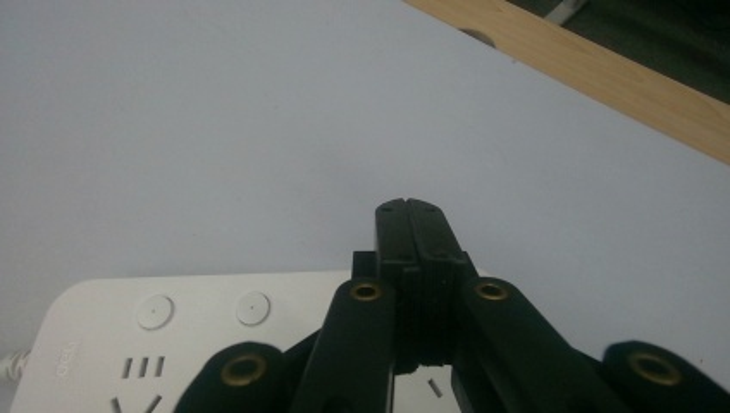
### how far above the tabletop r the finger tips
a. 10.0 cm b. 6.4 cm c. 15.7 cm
a

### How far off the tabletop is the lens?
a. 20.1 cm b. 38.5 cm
a

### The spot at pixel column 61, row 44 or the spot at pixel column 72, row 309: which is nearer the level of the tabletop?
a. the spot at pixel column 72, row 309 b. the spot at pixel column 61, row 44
b

